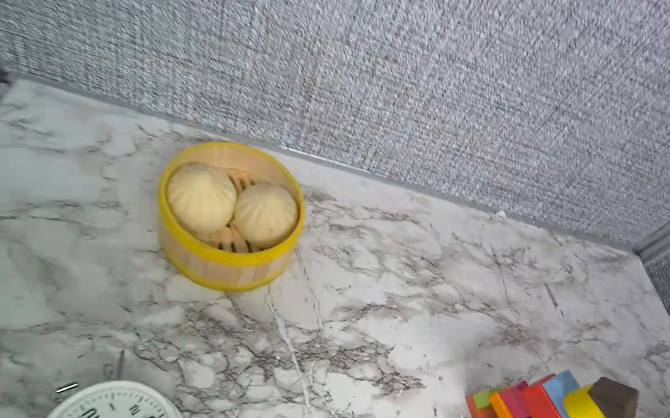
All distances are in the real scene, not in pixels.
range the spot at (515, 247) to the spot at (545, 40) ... 0.299 m
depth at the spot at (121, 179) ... 0.479 m
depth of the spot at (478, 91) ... 0.600 m
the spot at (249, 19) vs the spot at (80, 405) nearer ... The spot at (80, 405)
